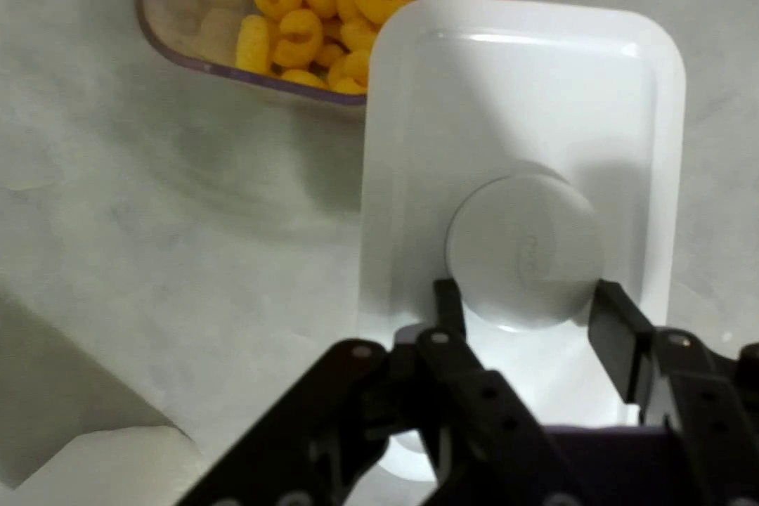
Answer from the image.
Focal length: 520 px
the raised round button breadth: 53 mm.
Distance (the raised round button @ (524, 239), the white lid @ (543, 98)): 50 mm.
